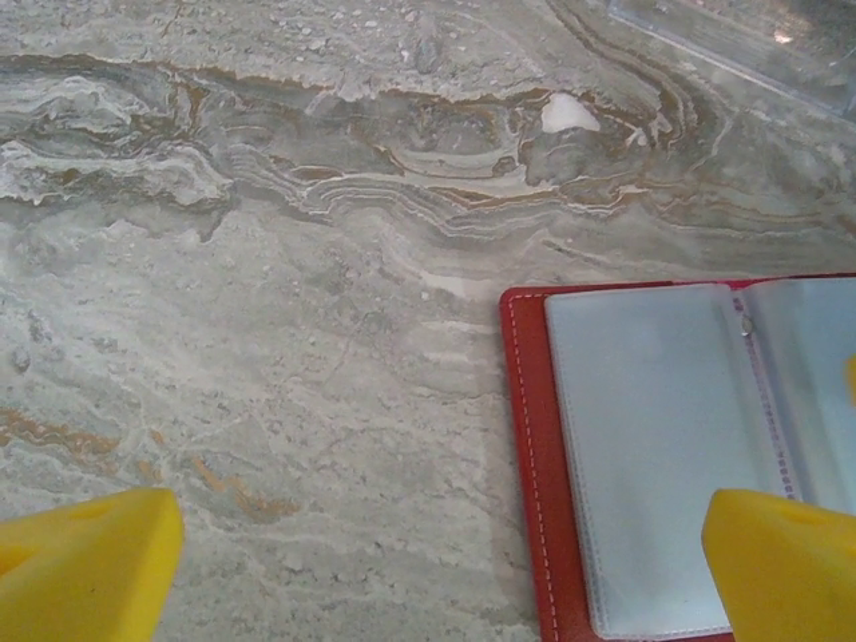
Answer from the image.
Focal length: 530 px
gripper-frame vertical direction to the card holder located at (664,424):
Down
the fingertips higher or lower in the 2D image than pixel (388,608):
Higher
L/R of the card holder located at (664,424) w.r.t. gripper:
Right
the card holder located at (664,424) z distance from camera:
15.6 cm
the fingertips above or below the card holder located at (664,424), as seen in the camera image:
Below
